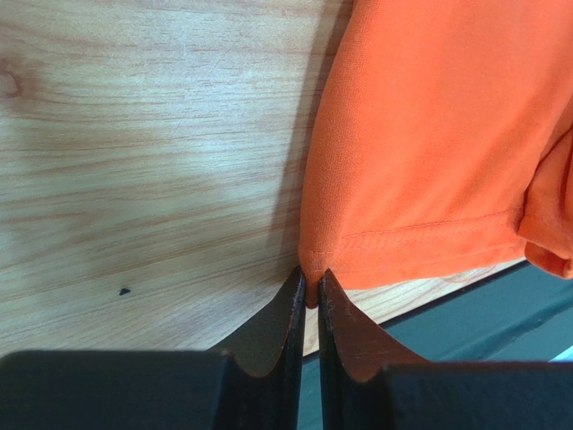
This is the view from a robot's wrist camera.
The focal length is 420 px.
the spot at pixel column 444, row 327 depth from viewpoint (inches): 8.7
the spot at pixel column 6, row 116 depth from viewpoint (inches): 3.6
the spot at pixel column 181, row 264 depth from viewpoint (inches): 5.0
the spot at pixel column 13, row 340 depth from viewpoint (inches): 4.4
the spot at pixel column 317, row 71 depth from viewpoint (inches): 4.8
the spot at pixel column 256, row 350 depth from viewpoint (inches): 3.0
